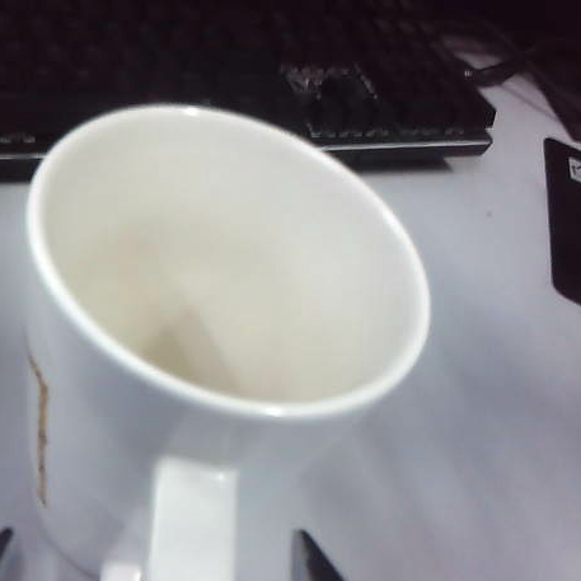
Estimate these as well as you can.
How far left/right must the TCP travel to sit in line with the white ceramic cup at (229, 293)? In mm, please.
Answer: right: 14 mm
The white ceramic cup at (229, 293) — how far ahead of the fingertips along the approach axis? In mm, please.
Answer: 80 mm
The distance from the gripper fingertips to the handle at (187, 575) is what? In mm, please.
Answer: 8 mm
